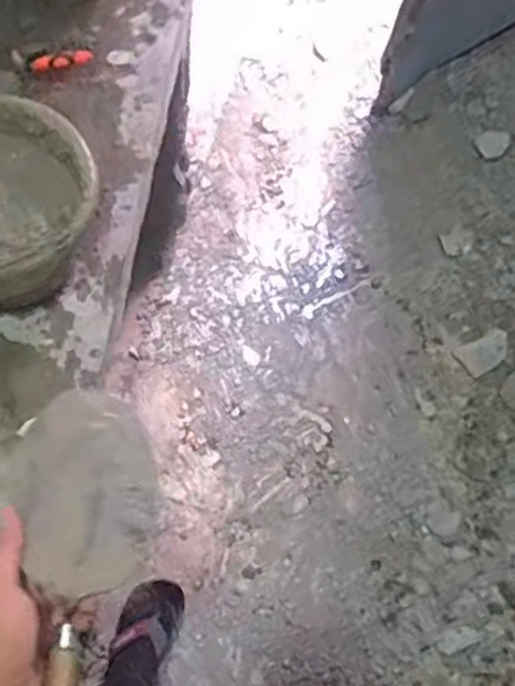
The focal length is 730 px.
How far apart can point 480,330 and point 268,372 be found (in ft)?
1.562

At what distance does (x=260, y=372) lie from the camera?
1.621m

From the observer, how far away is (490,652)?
136.3 cm

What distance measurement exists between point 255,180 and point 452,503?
34.75 inches

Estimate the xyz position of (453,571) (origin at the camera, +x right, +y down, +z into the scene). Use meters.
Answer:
(0.383, 0.451, 1.433)

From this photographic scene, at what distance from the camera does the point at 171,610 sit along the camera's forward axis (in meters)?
1.267

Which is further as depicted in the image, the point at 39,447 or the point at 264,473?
the point at 264,473

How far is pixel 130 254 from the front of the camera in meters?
1.062

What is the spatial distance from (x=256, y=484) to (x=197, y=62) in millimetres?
1169

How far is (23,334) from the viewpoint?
971 mm

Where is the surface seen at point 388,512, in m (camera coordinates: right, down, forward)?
(0.263, 0.347, 1.485)

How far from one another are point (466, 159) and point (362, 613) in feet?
3.654

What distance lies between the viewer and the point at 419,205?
1.846m

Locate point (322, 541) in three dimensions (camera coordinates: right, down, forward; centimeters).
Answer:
(13.0, 39.7, 143.9)

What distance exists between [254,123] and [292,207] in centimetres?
24.8

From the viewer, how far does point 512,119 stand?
1.980m

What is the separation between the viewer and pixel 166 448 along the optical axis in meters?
1.503

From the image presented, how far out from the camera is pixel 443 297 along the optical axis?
1.738 metres

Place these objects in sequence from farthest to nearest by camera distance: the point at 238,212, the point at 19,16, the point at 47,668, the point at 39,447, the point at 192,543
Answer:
the point at 238,212, the point at 192,543, the point at 19,16, the point at 39,447, the point at 47,668

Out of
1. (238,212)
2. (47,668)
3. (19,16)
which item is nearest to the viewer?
(47,668)

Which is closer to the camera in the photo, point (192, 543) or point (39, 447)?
point (39, 447)

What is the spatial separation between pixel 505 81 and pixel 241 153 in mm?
707
